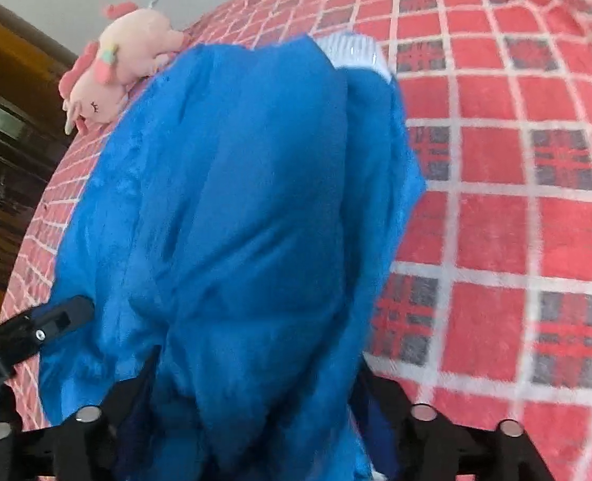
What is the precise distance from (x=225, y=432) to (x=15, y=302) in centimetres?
71.7

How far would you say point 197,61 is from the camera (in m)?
0.148

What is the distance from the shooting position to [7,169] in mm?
2950

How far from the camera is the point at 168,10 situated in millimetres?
920

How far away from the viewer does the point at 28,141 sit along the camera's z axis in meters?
2.679

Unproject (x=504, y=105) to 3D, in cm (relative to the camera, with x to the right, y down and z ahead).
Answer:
(13.9, -9.0, 16.7)

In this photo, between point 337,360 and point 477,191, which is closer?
point 337,360

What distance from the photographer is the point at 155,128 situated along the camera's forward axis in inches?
5.66

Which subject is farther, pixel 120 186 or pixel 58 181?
pixel 58 181

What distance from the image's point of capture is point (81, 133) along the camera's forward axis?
21.60 inches

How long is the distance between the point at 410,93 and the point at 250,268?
0.186 m

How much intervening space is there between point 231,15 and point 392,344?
23.66 inches

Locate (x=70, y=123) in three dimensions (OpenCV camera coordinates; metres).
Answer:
(-0.460, -0.261, 0.525)

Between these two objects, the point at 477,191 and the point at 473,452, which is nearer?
the point at 473,452

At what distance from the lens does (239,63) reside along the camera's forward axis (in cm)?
13.8

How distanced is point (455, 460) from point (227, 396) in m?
0.070

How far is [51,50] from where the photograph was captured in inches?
46.14
